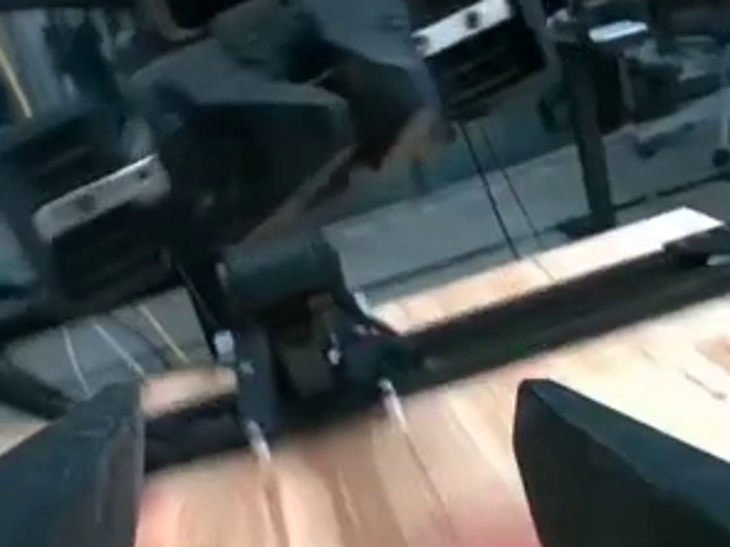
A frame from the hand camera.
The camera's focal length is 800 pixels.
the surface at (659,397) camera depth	0.556 meters.
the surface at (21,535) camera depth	0.062 meters.
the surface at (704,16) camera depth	2.278 meters.
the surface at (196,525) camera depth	0.543 meters.
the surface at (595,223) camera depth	2.863 meters.
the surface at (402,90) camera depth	0.227 meters.
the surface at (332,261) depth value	0.611 meters.
